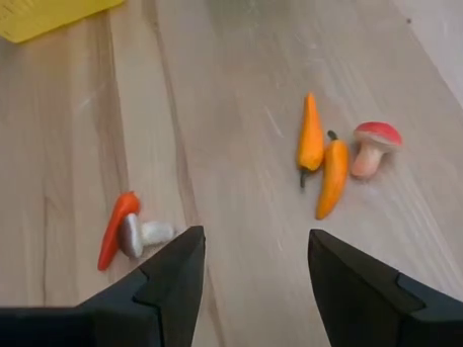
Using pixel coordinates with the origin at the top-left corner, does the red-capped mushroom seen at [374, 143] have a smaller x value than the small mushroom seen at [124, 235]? No.
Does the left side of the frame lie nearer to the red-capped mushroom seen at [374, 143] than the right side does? No.
